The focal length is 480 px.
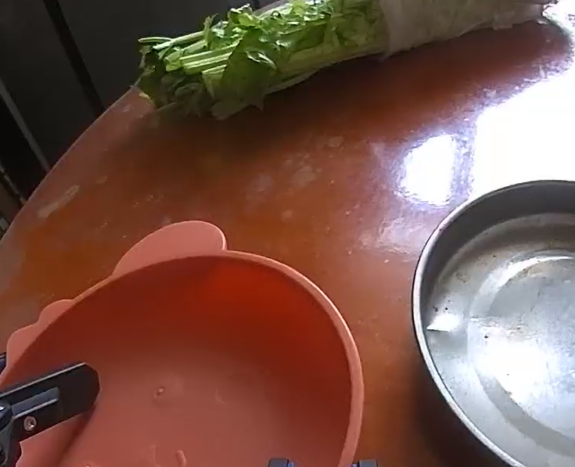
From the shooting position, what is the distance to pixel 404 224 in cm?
21.4

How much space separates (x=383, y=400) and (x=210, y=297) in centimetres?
7.3

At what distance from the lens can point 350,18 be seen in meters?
0.30

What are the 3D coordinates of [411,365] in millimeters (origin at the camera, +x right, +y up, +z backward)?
(44, -46, -161)

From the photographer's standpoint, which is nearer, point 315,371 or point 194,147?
point 315,371

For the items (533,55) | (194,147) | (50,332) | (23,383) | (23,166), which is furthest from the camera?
(23,166)

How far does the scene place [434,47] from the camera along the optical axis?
0.35 meters

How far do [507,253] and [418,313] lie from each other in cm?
6.4

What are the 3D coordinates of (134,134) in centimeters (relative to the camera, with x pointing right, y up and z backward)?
(-11.0, 7.5, -33.4)

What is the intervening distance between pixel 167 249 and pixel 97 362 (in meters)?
0.05

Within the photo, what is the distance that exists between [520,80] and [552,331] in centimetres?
21.4

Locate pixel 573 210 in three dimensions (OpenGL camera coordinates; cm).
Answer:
(12.3, 1.6, -18.5)

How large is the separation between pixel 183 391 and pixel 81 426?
43 mm

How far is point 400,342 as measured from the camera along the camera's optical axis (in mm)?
169

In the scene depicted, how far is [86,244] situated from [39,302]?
4.2cm

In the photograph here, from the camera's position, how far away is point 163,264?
0.18 metres

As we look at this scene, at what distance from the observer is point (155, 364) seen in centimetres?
17.2

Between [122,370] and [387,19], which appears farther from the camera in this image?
[387,19]

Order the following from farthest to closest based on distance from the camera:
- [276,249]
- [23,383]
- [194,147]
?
[194,147] > [276,249] > [23,383]

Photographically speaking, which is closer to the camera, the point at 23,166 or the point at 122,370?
the point at 122,370

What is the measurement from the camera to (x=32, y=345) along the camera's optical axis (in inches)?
6.51

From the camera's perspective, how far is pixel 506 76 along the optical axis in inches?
12.14

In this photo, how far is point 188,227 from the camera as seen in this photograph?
195mm
